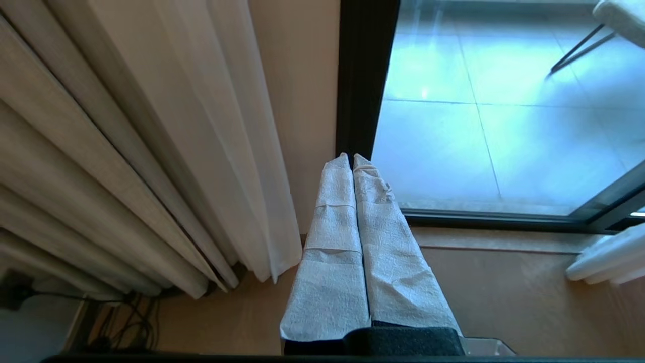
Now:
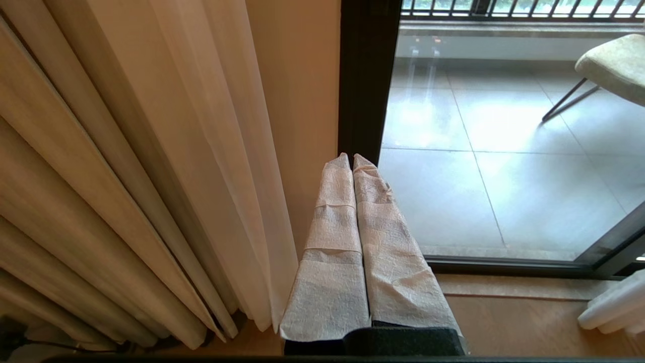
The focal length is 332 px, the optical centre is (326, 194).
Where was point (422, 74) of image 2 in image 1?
[428, 18]
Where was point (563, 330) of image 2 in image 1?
[550, 281]
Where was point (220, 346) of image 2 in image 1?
[222, 295]
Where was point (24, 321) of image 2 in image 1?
[29, 274]
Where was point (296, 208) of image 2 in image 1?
[293, 165]
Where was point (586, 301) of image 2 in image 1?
[576, 254]
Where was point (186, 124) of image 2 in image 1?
[174, 79]
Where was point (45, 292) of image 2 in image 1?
[46, 248]
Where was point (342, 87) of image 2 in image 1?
[342, 37]
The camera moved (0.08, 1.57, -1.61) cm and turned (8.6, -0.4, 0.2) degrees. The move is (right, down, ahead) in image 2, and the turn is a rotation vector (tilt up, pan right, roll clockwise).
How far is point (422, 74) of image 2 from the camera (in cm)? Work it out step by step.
In image 1: (428, 18)
Lens distortion: small
With the camera's turn undone = (428, 18) rotated by (-8.6, 0.4, -0.2) degrees = (423, 77)
Parallax in y = 77 - 74 = 3 px, too small to triangulate
Depth ≈ 204.4 cm
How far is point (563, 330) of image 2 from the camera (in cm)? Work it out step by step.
In image 1: (550, 281)
Lens distortion: small
With the camera's turn undone = (550, 281) rotated by (-8.6, 0.4, -0.2) degrees = (566, 337)
Parallax in y = 337 - 330 = 7 px, too small to triangulate
Depth ≈ 114.8 cm
